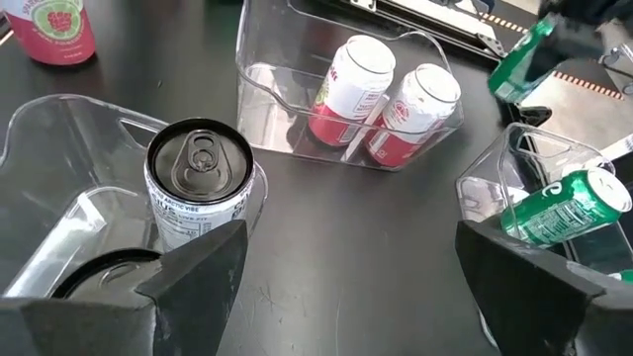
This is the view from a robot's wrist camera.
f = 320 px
A grasp on the red-pink can at pixel (416, 113) requires a jaw opening of about 62 mm.
distance from the green soda can at pixel (584, 202) to the red-pink can at pixel (416, 113) is roughly 200 mm
In real life, the red-pink can at pixel (416, 113) is about 132 mm long.
Looking through the camera, the green soda can at pixel (584, 202) is about 335 mm away.
